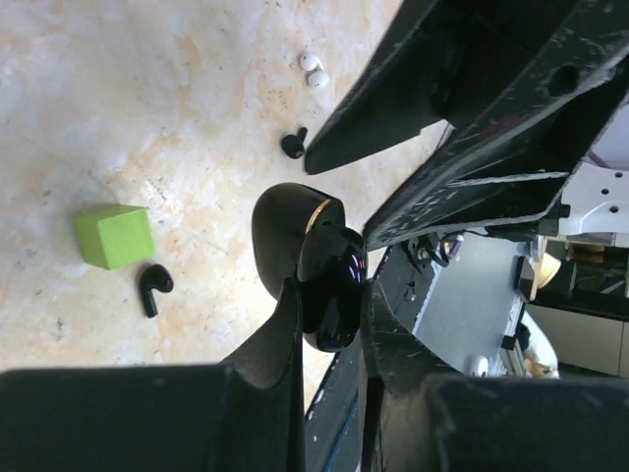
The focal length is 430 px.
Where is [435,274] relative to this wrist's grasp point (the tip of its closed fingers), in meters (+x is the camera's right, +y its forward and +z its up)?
(0.154, 0.409, -0.032)

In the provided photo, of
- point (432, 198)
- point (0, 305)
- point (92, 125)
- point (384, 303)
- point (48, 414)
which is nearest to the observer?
point (48, 414)

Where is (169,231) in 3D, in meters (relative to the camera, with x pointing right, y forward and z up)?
(-0.086, 0.257, 0.003)

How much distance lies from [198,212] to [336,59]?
0.607 feet

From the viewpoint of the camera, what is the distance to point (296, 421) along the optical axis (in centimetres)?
10.5

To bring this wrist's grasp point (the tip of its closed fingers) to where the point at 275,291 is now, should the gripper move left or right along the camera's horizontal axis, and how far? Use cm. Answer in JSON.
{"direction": "left", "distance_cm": 2.2}

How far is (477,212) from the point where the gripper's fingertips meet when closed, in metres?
0.07

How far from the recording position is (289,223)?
0.14 meters

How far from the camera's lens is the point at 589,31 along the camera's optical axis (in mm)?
113

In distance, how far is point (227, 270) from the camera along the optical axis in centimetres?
29.4

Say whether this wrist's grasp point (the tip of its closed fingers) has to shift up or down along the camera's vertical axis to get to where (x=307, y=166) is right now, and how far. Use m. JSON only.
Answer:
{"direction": "up", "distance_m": 0.048}

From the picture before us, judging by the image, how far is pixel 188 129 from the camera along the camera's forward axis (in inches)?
10.19

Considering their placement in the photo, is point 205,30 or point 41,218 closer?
point 41,218

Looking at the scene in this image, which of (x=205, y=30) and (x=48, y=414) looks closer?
(x=48, y=414)

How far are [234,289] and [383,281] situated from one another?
203mm

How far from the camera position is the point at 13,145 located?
7.60 inches

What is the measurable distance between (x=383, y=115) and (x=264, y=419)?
145 mm

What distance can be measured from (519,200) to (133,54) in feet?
0.68

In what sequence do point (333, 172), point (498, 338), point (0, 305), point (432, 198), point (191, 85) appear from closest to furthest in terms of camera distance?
point (432, 198) → point (0, 305) → point (191, 85) → point (333, 172) → point (498, 338)

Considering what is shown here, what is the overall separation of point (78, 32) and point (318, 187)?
0.20m

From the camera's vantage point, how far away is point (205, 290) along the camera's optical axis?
283 mm

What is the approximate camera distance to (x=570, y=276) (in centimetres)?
397.4

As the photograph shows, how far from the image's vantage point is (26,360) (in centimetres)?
20.7

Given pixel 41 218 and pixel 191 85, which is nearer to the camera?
pixel 41 218

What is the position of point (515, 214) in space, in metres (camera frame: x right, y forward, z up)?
(0.081, 0.166, 0.008)

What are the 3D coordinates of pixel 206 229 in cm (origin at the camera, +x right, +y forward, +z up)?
(-6.9, 27.7, 0.4)

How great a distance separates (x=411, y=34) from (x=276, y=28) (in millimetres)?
178
